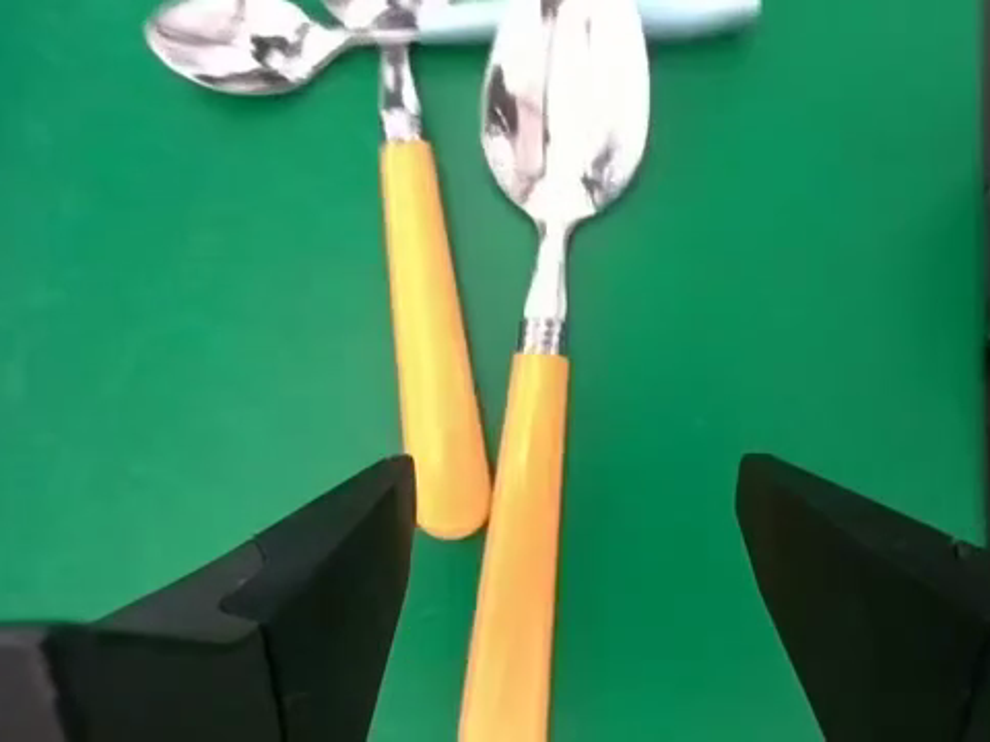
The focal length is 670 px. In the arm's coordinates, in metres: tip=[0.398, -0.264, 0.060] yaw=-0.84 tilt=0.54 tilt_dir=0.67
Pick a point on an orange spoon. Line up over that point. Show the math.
Orange spoon: at (535, 310)
Where the gripper would land: (554, 498)
Gap right in the picture ~ -0.005 m
Gap up in the picture ~ 0.044 m
Picture right, in the arm's axes = (cos(yaw), sin(yaw)) = (cos(-0.84), sin(-0.84)) = (0.667, -0.745)
Picture up, in the arm's axes = (-sin(yaw), cos(yaw)) = (0.745, 0.667)
Move = gap right * picture right + gap up * picture up = -0.005 * (0.667, -0.745) + 0.044 * (0.745, 0.667) = (0.029, 0.033) m
New position = tip + move = (0.398, -0.264) + (0.029, 0.033) = (0.427, -0.231) m
Length of the move = sqrt(0.029**2 + 0.033**2) = 0.044 m
Lined up already (within 0.02 m)? 0.044 >= 0.02, so no
